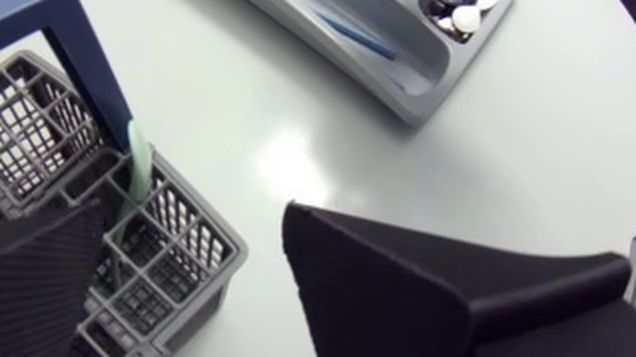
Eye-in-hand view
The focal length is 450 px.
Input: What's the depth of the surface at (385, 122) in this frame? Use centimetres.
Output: Along the camera's viewing axis, the surface at (385, 122) is 35.2 centimetres out.
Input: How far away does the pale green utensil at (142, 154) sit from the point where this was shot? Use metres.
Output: The depth of the pale green utensil at (142, 154) is 0.155 metres.
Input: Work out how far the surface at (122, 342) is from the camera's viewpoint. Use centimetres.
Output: Relative to the camera, the surface at (122, 342) sits at a depth of 14.0 centimetres.
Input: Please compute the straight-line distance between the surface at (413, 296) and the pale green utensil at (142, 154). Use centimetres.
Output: Straight-line distance, the surface at (413, 296) to the pale green utensil at (142, 154): 12.3 centimetres.
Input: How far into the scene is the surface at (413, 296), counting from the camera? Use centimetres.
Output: In camera coordinates, the surface at (413, 296) has a depth of 6.2 centimetres.
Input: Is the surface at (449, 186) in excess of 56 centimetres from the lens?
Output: no
